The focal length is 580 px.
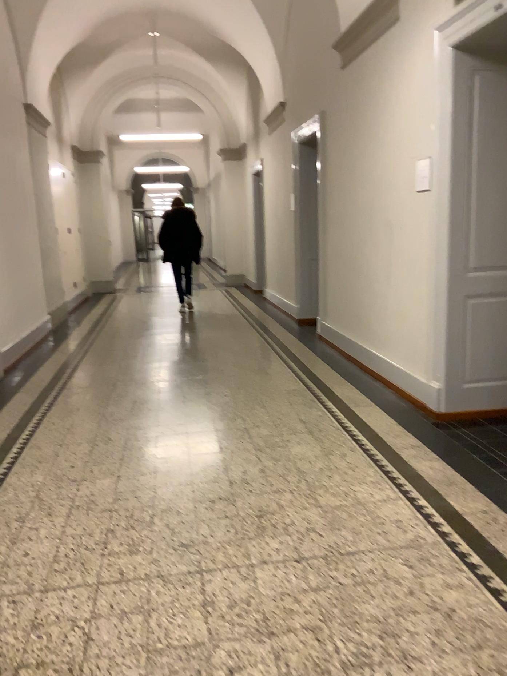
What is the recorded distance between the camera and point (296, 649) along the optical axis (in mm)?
1858

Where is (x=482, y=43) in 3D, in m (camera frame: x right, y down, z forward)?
(1.35, -1.73, 3.40)

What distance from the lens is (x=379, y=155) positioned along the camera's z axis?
15.1ft

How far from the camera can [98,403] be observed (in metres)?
4.46

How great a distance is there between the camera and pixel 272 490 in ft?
9.73

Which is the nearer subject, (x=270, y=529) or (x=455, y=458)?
(x=270, y=529)

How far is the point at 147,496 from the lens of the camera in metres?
2.95

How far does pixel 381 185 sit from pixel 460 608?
11.0ft

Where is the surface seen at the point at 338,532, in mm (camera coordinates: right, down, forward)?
(371, 851, 2553)

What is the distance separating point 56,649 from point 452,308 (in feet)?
9.67

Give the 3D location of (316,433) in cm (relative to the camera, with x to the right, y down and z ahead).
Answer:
(40, 62, 374)

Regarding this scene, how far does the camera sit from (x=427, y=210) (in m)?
3.82

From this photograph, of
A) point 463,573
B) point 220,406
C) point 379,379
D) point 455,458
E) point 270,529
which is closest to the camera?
point 463,573

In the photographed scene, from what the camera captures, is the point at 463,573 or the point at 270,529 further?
the point at 270,529

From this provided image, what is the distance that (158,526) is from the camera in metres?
2.65

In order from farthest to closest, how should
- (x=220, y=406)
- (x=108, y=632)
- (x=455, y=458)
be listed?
(x=220, y=406)
(x=455, y=458)
(x=108, y=632)

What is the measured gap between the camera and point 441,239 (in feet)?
12.1

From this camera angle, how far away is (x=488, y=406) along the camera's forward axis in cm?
390

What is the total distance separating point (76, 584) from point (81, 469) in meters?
1.13

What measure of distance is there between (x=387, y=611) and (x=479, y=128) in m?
2.92

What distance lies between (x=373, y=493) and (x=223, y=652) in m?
1.27

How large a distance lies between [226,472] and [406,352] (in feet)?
6.34

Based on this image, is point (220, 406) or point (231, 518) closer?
point (231, 518)
